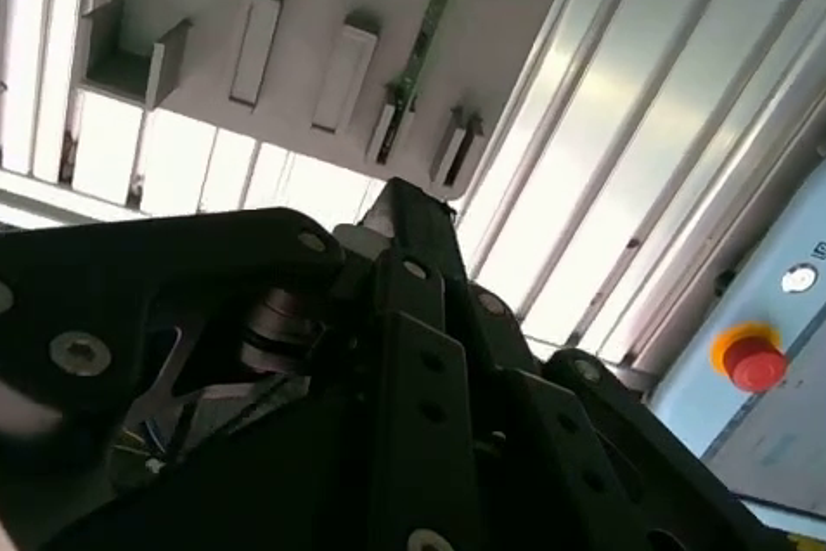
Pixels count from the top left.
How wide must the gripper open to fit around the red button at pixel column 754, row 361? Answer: about 30 mm
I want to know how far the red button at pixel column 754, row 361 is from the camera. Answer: about 355 mm
